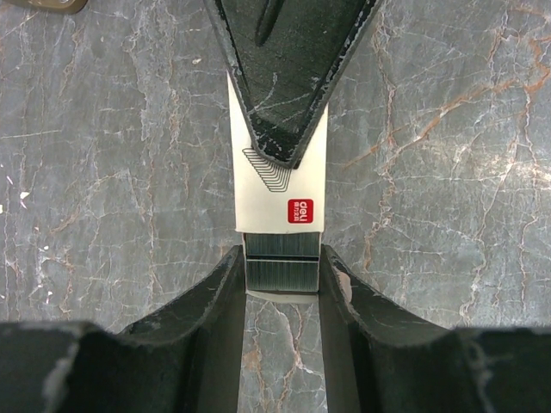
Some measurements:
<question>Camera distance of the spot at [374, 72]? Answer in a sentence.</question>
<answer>In camera coordinates, the spot at [374, 72] has a depth of 7.8 in.</answer>
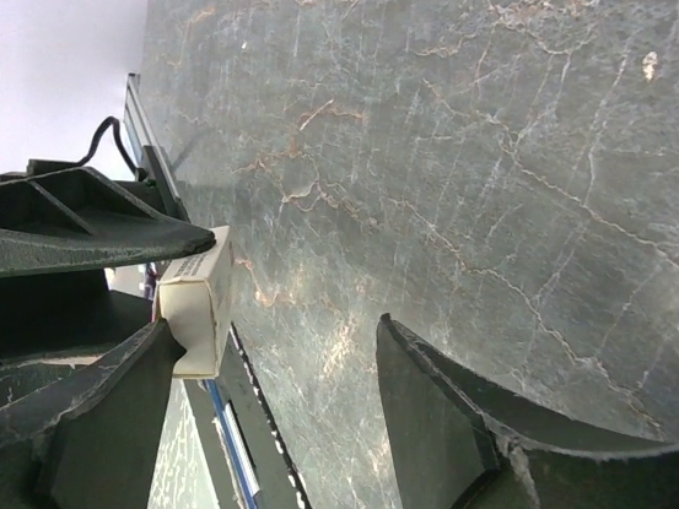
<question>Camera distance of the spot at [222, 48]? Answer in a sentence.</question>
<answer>In camera coordinates, the spot at [222, 48] has a depth of 14.8 in.</answer>
